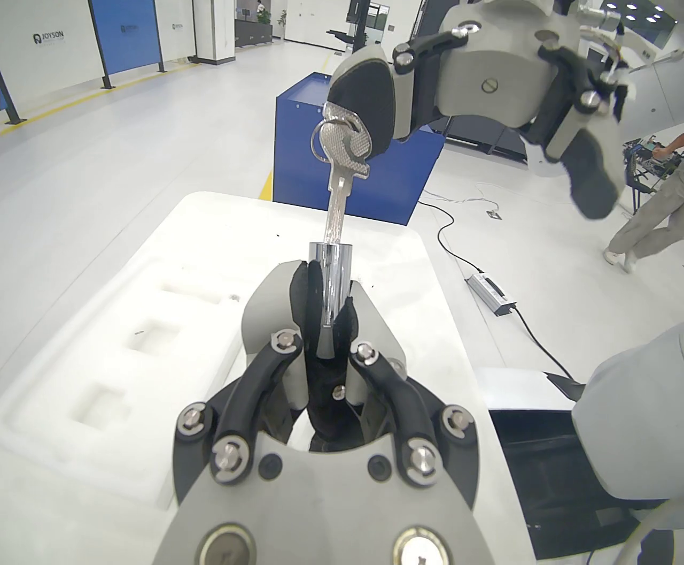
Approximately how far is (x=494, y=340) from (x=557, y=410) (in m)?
0.705

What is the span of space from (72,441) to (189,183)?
1.925m

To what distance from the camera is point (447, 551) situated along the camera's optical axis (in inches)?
1.79

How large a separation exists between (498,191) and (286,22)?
668.4 centimetres

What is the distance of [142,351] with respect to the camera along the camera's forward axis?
31.3 centimetres

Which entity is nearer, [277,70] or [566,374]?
[566,374]

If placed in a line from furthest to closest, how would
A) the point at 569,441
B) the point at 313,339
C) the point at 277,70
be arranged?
the point at 277,70, the point at 569,441, the point at 313,339

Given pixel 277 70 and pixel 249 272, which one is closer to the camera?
pixel 249 272

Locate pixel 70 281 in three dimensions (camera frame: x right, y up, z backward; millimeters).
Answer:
(-1155, 29, -1082)

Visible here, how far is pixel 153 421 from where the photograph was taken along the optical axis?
0.255m

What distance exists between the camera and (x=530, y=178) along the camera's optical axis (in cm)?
337.1

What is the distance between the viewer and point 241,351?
0.368m

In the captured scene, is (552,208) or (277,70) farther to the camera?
(277,70)

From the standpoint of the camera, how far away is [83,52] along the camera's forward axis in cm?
247.7

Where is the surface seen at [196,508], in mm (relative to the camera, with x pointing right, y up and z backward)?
(-28, -47, -51)

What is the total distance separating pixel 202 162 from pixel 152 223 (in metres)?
0.864

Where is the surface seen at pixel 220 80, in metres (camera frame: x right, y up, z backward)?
(-1.758, 3.396, -4.021)

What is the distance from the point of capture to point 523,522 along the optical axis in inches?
10.51

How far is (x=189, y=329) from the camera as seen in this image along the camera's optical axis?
0.343 metres

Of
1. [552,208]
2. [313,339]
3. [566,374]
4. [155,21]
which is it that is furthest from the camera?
[155,21]

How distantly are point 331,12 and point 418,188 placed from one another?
775.7 centimetres

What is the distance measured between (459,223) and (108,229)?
244.1 cm

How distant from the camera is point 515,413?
64.3cm
